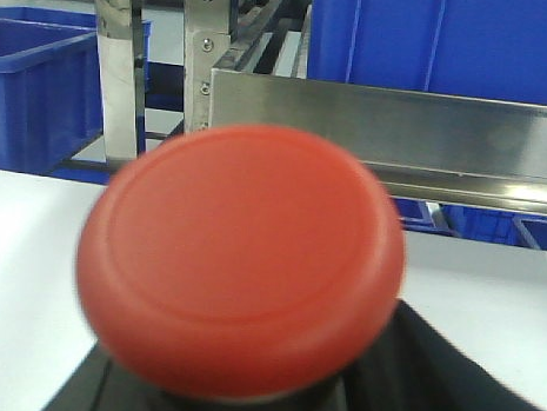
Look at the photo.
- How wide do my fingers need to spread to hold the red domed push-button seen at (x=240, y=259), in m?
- 0.042 metres
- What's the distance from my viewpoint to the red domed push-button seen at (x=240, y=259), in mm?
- 73 millimetres
